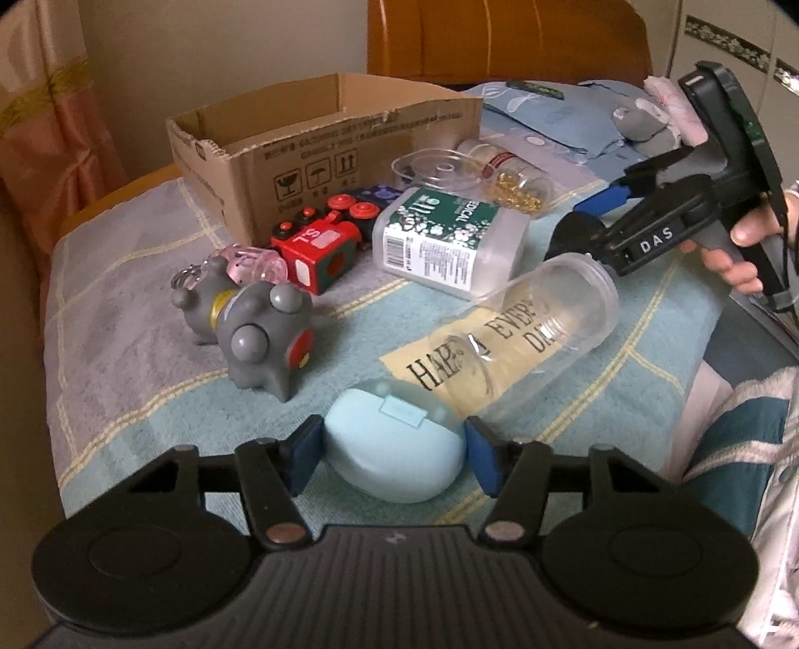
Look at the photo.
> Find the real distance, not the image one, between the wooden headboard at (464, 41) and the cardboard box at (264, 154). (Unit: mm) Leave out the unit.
953
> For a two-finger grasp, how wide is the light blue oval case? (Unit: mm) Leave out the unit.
53
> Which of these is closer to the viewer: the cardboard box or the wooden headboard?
cardboard box
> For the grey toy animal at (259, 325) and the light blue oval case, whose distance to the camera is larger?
grey toy animal
